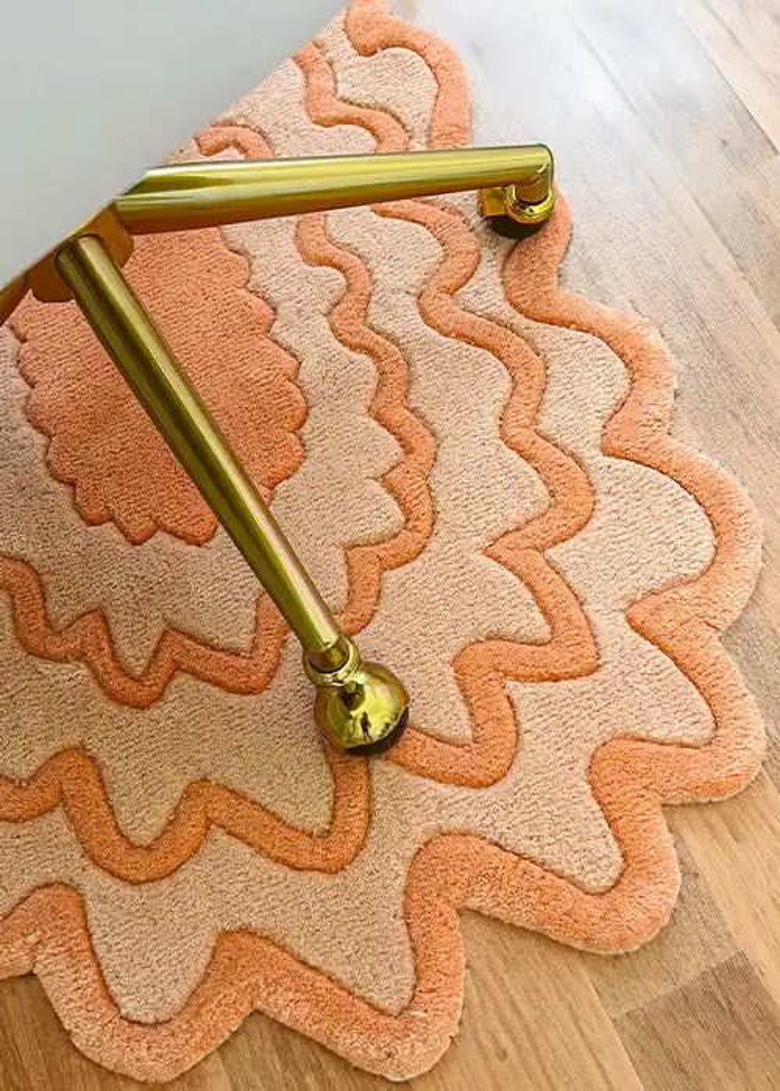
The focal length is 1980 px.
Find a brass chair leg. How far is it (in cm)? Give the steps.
Pixel: (234, 502)
Edge pixels: (70, 240), (389, 745)
Apparent size = sqrt((389 - 70)^2 + (745 - 240)^2) = 597 px
Real size ≈ 32.0 cm
Distance = focal length * real size / apparent size = 1980 * 32.0 / 597 = 106.1 cm
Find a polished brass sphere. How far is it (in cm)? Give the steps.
Pixel: (359, 706)
Edge pixels: (308, 664), (395, 742)
Apparent size = sqrt((395 - 308)^2 + (742 - 664)^2) = 117 px
Real size ≈ 6.6 cm
Distance = focal length * real size / apparent size = 1980 * 6.6 / 117 = 111.7 cm
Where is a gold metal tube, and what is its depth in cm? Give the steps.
Pixel: (322, 184)
Edge pixels: (116, 203), (549, 165)
Apparent size = sqrt((549 - 116)^2 + (203 - 165)^2) = 435 px
Real size ≈ 24.3 cm
Distance = focal length * real size / apparent size = 1980 * 24.3 / 435 = 110.6 cm
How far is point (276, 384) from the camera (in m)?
1.270
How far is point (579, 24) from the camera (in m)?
1.384
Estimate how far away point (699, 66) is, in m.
1.361
